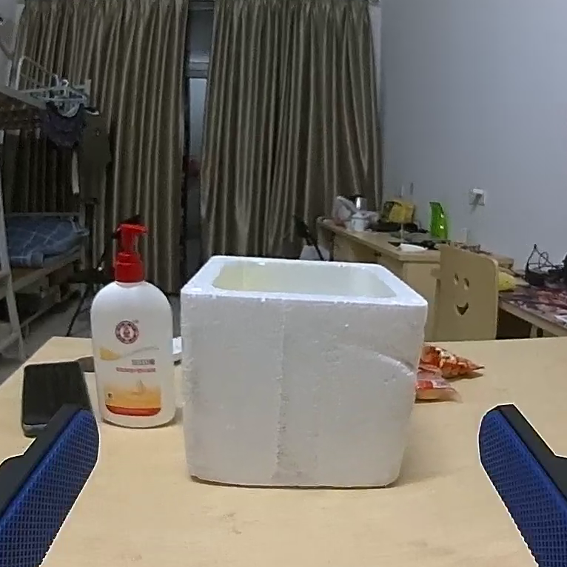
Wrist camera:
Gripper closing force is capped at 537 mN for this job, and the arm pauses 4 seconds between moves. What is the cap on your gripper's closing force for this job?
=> My gripper's closing force is capped at 537 mN.
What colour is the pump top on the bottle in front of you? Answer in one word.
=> Red
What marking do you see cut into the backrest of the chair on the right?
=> The chair's backrest has a smiley face cut into it.
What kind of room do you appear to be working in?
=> A dormitory-style bedroom
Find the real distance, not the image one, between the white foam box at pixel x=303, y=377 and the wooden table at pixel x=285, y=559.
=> 13.1 cm
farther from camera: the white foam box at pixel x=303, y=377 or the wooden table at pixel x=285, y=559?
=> The white foam box
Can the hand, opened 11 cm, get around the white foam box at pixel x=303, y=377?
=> Nope
